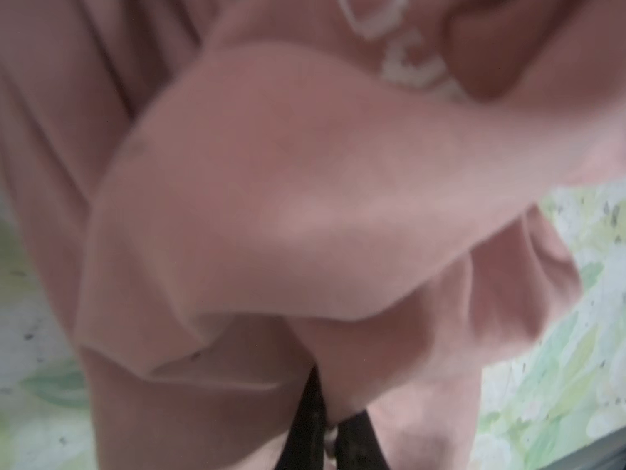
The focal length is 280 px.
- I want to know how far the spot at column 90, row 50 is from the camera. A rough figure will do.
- ~7 cm
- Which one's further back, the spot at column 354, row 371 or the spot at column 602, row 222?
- The spot at column 602, row 222
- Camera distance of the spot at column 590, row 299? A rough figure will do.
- ~16 cm
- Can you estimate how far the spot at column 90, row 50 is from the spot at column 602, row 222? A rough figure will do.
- ~23 cm
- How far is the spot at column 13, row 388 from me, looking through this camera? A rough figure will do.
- ~9 cm
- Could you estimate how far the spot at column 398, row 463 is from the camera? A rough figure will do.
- ~14 cm
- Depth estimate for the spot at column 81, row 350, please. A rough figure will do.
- ~9 cm
